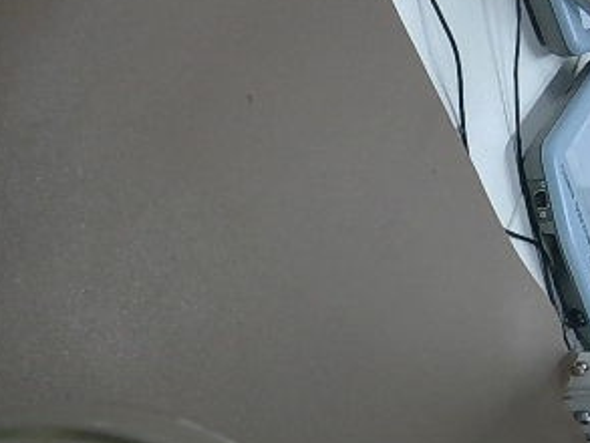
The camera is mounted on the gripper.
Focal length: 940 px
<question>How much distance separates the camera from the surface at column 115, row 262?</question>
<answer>0.269 m</answer>
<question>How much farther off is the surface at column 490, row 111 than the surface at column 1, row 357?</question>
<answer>0.466 m</answer>
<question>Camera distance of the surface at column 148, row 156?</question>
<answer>0.285 m</answer>
